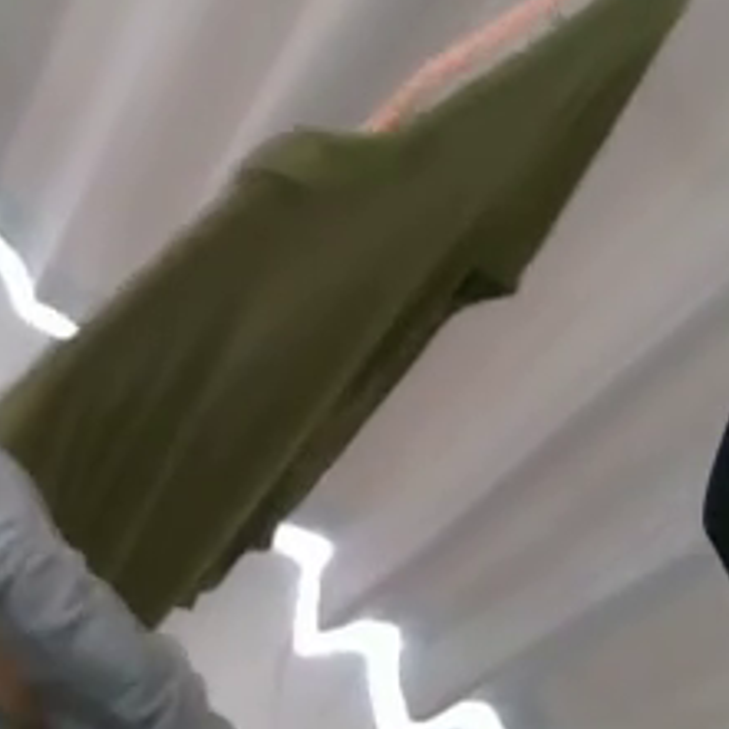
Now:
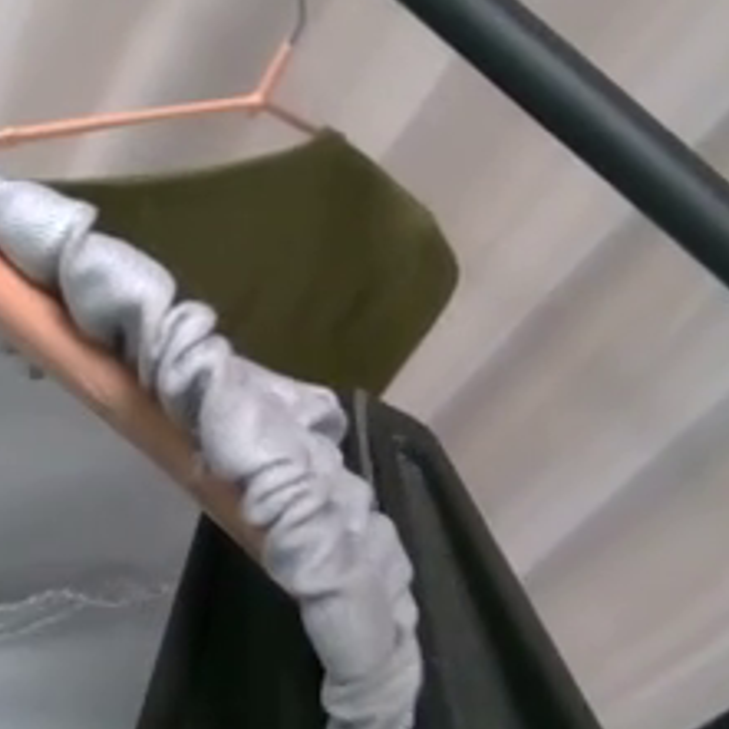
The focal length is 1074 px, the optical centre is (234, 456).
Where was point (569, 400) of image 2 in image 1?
out of view
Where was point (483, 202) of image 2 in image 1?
out of view
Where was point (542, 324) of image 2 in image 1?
out of view
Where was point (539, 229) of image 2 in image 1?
out of view
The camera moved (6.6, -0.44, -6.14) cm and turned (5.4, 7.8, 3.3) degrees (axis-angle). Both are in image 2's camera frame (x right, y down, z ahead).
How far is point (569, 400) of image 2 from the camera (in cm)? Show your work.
In image 1: out of view, so can't triangulate
Depth ≈ 104.1 cm
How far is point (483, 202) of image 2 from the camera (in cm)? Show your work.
In image 1: out of view, so can't triangulate
Depth ≈ 99.7 cm
